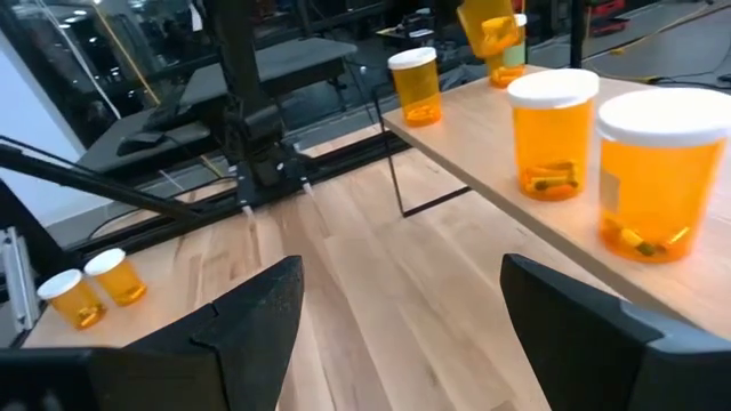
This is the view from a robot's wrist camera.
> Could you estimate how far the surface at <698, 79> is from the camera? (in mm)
2468 mm.
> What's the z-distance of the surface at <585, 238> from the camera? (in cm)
18.7 cm, roughly.
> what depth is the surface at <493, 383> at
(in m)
Approximately 0.280 m.
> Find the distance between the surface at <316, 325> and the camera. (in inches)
Close to 14.8 in.
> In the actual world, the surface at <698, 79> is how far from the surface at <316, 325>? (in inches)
roughly 126.9 in
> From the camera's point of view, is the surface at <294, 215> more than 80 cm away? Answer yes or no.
No.
